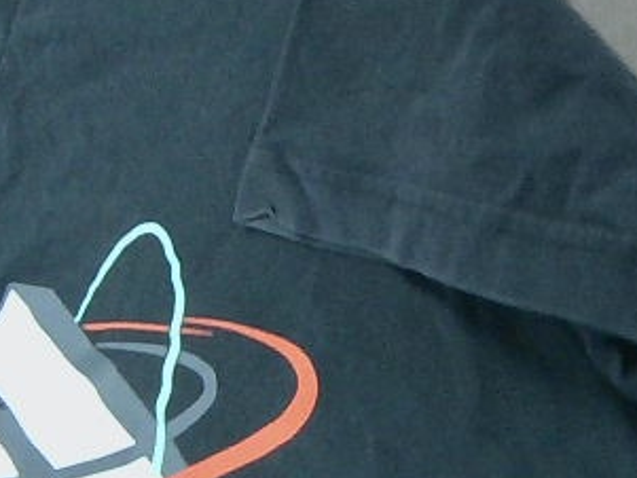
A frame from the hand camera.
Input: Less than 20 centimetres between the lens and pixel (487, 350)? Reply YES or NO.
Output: NO.
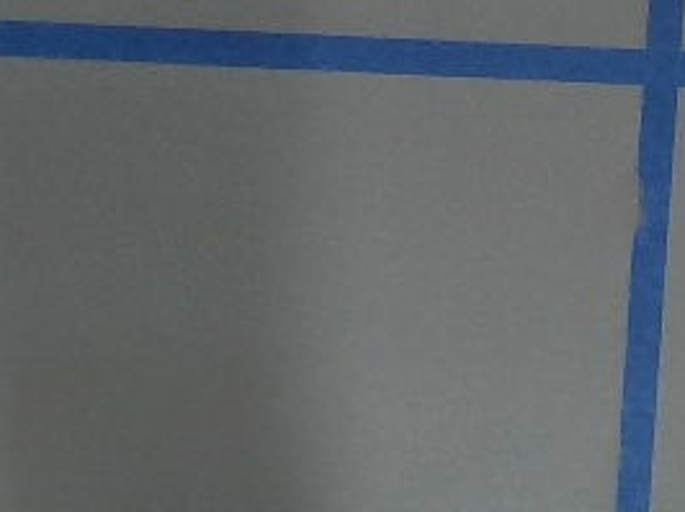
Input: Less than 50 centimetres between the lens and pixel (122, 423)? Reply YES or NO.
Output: YES.
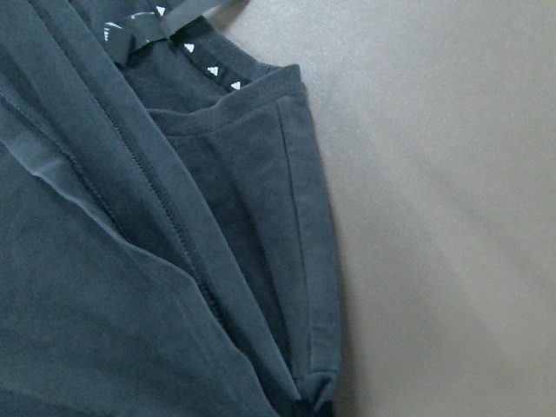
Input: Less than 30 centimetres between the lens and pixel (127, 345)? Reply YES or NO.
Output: YES.
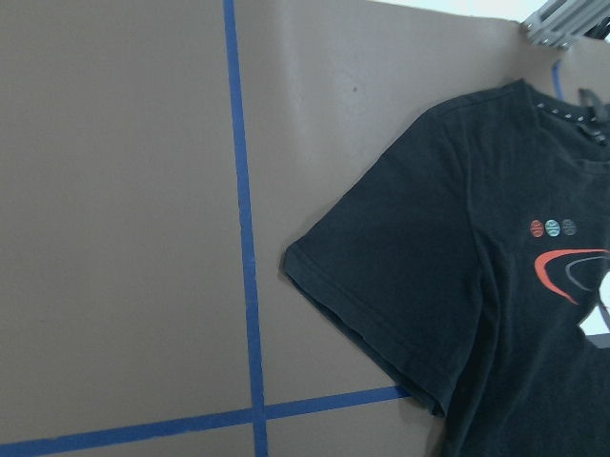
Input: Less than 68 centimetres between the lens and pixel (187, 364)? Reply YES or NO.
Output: YES.
